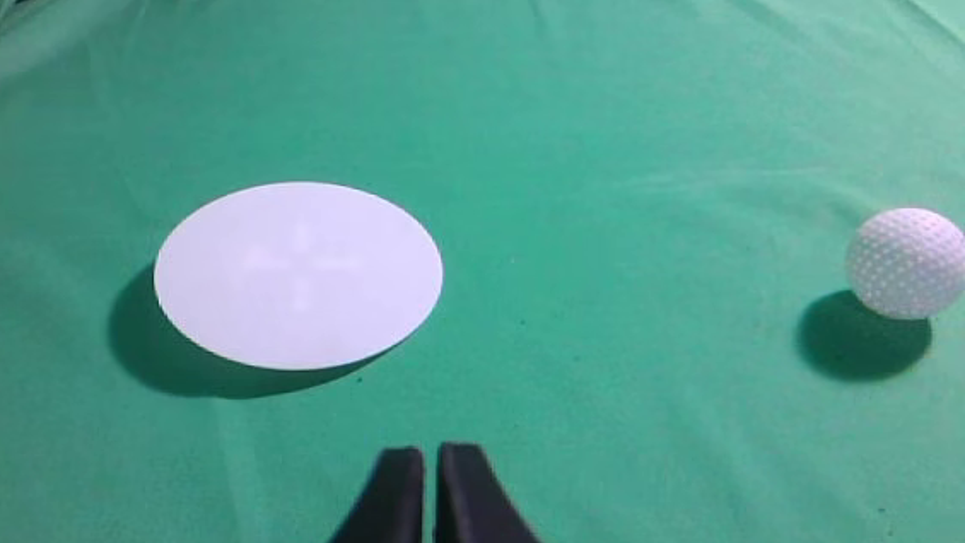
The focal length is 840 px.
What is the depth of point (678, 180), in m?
0.396
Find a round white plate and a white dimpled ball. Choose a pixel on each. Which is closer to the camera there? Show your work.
Round white plate: pixel (294, 275), depth: about 35.0 cm
White dimpled ball: pixel (906, 256), depth: about 28.9 cm
Comparison: 28.9 < 35.0
Answer: white dimpled ball
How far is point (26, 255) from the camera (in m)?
0.386
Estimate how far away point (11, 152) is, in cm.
45.9
